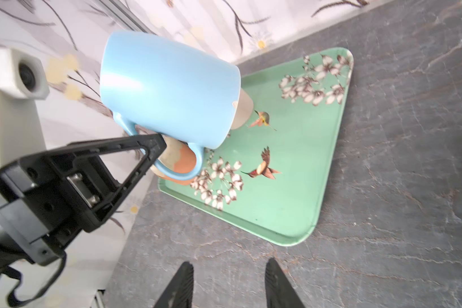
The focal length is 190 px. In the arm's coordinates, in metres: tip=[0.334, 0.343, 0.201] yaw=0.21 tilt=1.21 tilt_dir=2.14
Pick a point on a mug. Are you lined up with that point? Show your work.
Mug: at (168, 87)
Where the gripper would land, going straight down: (341, 287)
Offset right in the picture ~ -0.026 m
Offset up in the picture ~ 0.120 m
Picture right, in the arm's axes = (cos(yaw), sin(yaw)) = (cos(0.21), sin(0.21)) = (0.978, 0.208)
Picture up, in the arm's axes = (-sin(yaw), cos(yaw)) = (-0.208, 0.978)
Move = offset right * picture right + offset up * picture up = -0.026 * (0.978, 0.208) + 0.120 * (-0.208, 0.978) = (-0.050, 0.112) m
Target = tip + move = (0.334, 0.343) + (-0.050, 0.112) = (0.284, 0.455) m
Distance to move = sqrt((-0.050)**2 + 0.112**2) = 0.123 m
Lined up (within 0.02 m)? 0.123 >= 0.02, so no
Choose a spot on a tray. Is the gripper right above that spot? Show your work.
Tray: at (288, 190)
Where the gripper would land, going straight down: (341, 287)
Offset right in the picture ~ -0.035 m
Offset up in the picture ~ 0.119 m
Picture right, in the arm's axes = (cos(yaw), sin(yaw)) = (cos(0.21), sin(0.21)) = (0.978, 0.208)
Picture up, in the arm's axes = (-sin(yaw), cos(yaw)) = (-0.208, 0.978)
Move = offset right * picture right + offset up * picture up = -0.035 * (0.978, 0.208) + 0.119 * (-0.208, 0.978) = (-0.059, 0.109) m
Target = tip + move = (0.334, 0.343) + (-0.059, 0.109) = (0.275, 0.452) m
Distance to move = sqrt((-0.059)**2 + 0.109**2) = 0.124 m
Lined up (within 0.02 m)? 0.124 >= 0.02, so no
